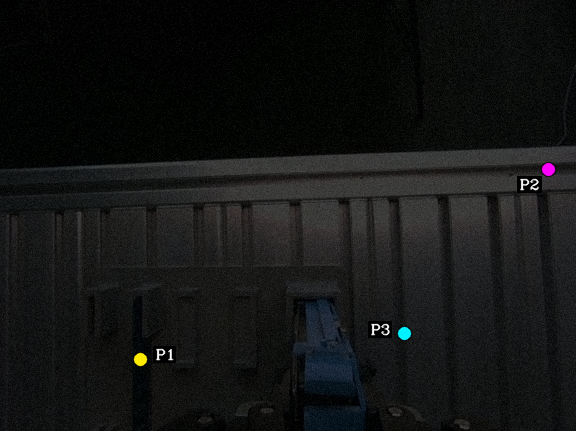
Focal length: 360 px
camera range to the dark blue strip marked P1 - 26.1 centimetres
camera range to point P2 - 28.5 centimetres
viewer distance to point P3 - 28.3 centimetres
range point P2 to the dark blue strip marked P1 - 35.1 centimetres
